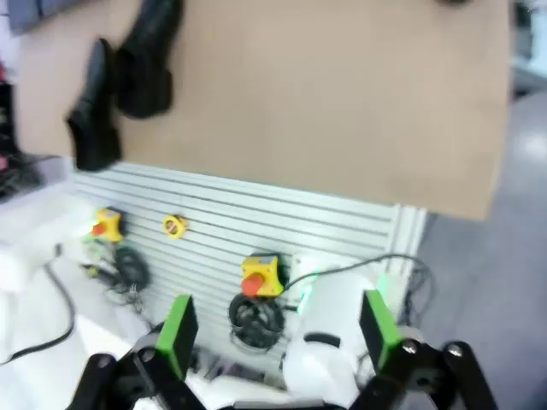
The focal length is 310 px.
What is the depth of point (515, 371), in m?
1.227
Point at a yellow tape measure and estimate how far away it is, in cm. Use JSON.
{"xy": [175, 224], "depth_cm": 73.6}
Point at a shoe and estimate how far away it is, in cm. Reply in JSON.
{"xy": [145, 85], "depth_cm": 40.7}
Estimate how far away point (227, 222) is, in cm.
69.8
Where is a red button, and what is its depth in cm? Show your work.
Location: (253, 282)
Edge pixels: (245, 294), (258, 273)
Size in the image = √((258 − 245)² + (294 − 273)²) = 25 px
Real size ≈ 5.1 cm
Depth = focal length × real size ÷ size in the image = 310 × 5.1 ÷ 25 = 63.2 cm
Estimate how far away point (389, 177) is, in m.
0.402
